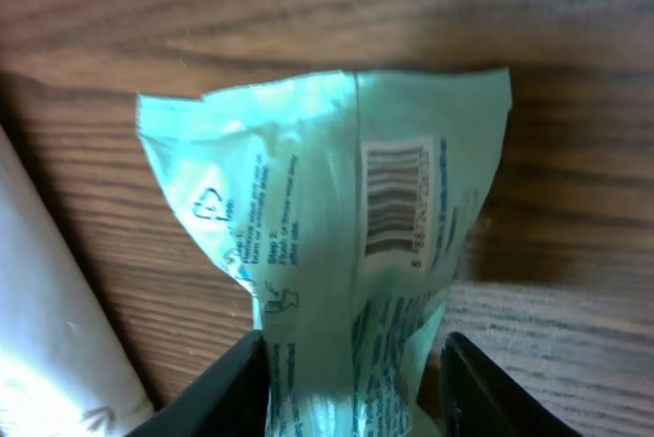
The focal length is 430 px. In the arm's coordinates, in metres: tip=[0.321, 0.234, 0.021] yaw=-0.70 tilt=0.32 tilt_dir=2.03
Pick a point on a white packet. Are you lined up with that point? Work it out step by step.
White packet: at (30, 344)
Spot straight below the gripper: (353, 355)
Error right in the image ~ -0.105 m
Error up in the image ~ -0.021 m (measured parallel to the ground, though from here the point appears above the landing spot)
Image right, in the arm's axes = (cos(yaw), sin(yaw)) = (cos(-0.70), sin(-0.70)) = (0.765, -0.644)
Image up, in the arm's axes = (-sin(yaw), cos(yaw)) = (0.644, 0.765)
Move = error right * image right + error up * image up = -0.105 * (0.765, -0.644) + (-0.021) * (0.644, 0.765) = (-0.094, 0.052) m
Target = tip + move = (0.321, 0.234) + (-0.094, 0.052) = (0.227, 0.286) m
Length of the move = sqrt((-0.094)**2 + 0.052**2) = 0.107 m
Lined up (within 0.02 m)? 0.107 >= 0.02, so no
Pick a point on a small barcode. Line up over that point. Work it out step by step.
Small barcode: at (397, 162)
Spot straight below the gripper: (353, 355)
Error right in the image ~ 0.007 m
Error up in the image ~ 0.044 m
Image right, in the arm's axes = (cos(yaw), sin(yaw)) = (cos(-0.70), sin(-0.70)) = (0.765, -0.644)
Image up, in the arm's axes = (-sin(yaw), cos(yaw)) = (0.644, 0.765)
Move = error right * image right + error up * image up = 0.007 * (0.765, -0.644) + 0.044 * (0.644, 0.765) = (0.034, 0.029) m
Target = tip + move = (0.321, 0.234) + (0.034, 0.029) = (0.355, 0.263) m
Length of the move = sqrt(0.034**2 + 0.029**2) = 0.045 m
Lined up before moving (within 0.02 m)? 0.045 >= 0.02, so no
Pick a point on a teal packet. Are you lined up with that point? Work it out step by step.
Teal packet: at (324, 168)
Spot straight below the gripper: (353, 355)
Error right in the image ~ -0.006 m
Error up in the image ~ 0.042 m
Image right, in the arm's axes = (cos(yaw), sin(yaw)) = (cos(-0.70), sin(-0.70)) = (0.765, -0.644)
Image up, in the arm's axes = (-sin(yaw), cos(yaw)) = (0.644, 0.765)
Move = error right * image right + error up * image up = -0.006 * (0.765, -0.644) + 0.042 * (0.644, 0.765) = (0.022, 0.036) m
Target = tip + move = (0.321, 0.234) + (0.022, 0.036) = (0.343, 0.270) m
Length of the move = sqrt(0.022**2 + 0.036**2) = 0.042 m
Lined up (within 0.02 m)? 0.042 >= 0.02, so no
